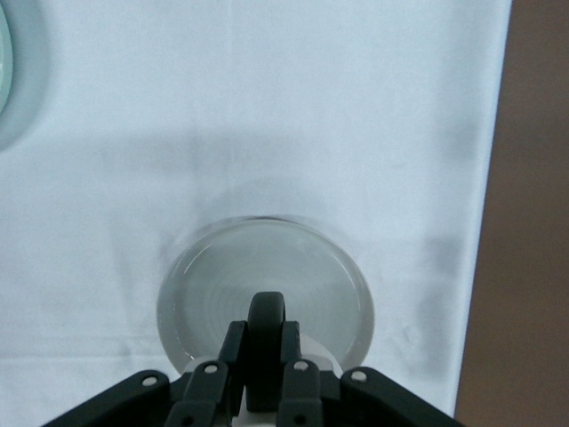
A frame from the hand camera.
real distance point (300, 391) to point (195, 83) ... 0.228 metres
range point (465, 304) to point (407, 374) ... 0.083 metres
camera range to point (407, 374) ... 0.314 metres
sensor-to-point (131, 81) distance ... 0.257 metres
nearest to cam (point (195, 83)|point (300, 391)) ... Point (300, 391)
